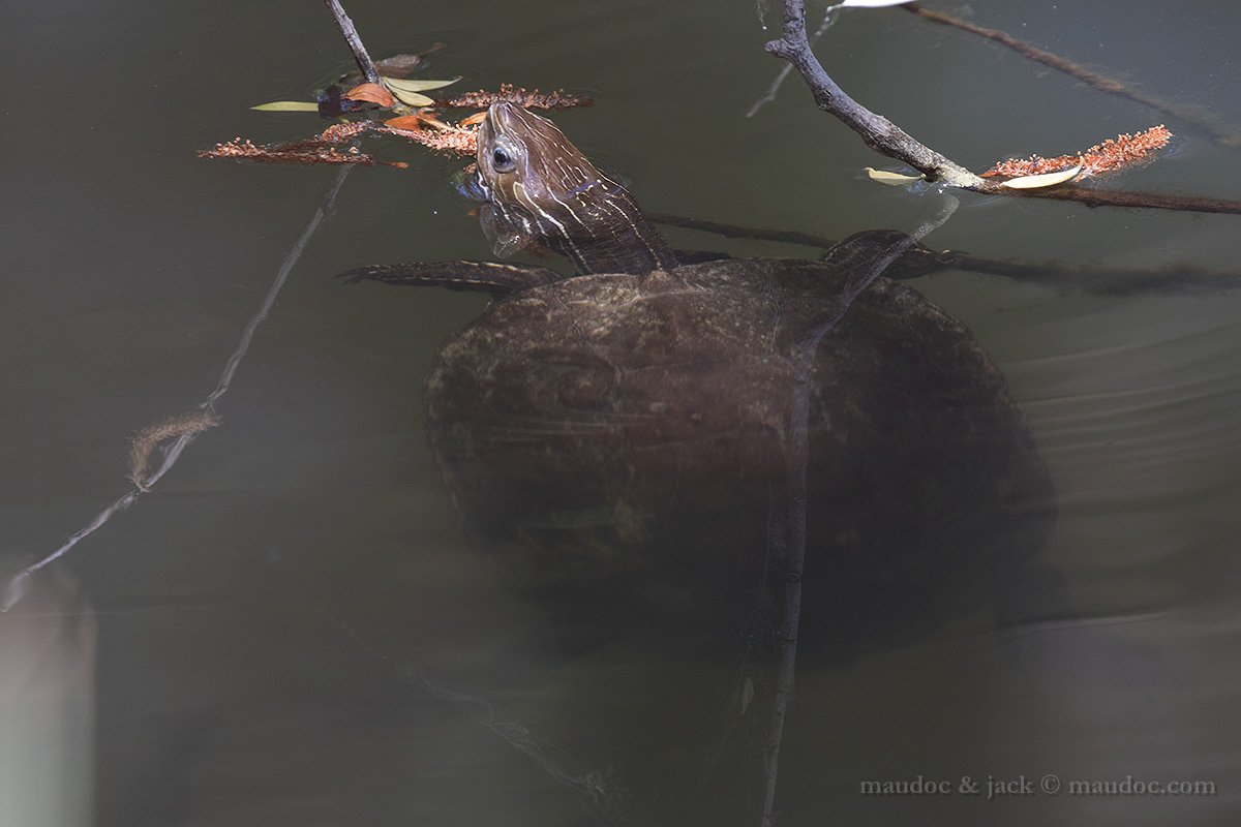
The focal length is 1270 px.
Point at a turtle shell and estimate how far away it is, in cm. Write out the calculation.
Location: (703, 453)
Endpoints: (430, 414), (1047, 487)
Span in pixels = √((1047 − 430)² + (487 − 414)²) = 621 px
Physical span ≈ 12.8 cm
Distance = focal length × physical span ÷ span in pixels = 1270 × 12.8 ÷ 621 = 26.2 cm
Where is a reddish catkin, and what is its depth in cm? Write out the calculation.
Location: (1092, 156)
Endpoints: (982, 176), (1169, 139)
Span in pixels = √((1169 − 982)² + (176 − 139)²) = 191 px
Physical span ≈ 5.1 cm
Distance = focal length × physical span ÷ span in pixels = 1270 × 5.1 ÷ 191 = 33.9 cm
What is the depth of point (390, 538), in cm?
26.0
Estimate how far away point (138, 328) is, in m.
0.297
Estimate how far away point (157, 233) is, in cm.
32.7
